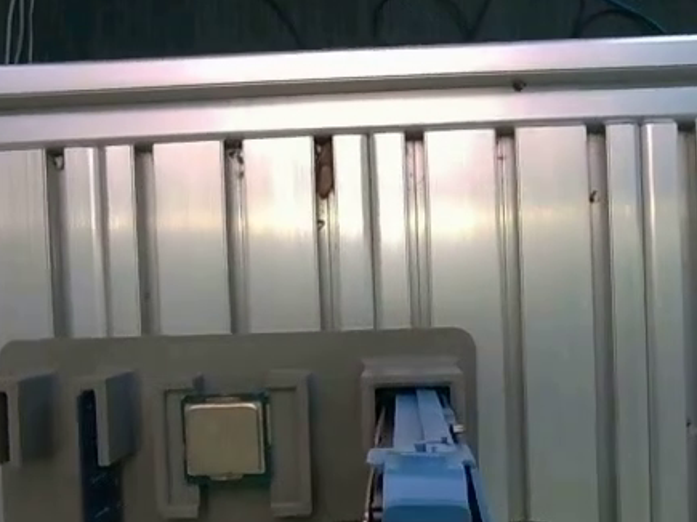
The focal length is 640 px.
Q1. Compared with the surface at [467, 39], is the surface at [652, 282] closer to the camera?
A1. Yes.

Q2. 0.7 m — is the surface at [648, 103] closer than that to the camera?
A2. Yes.

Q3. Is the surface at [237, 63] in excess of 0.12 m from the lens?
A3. Yes.

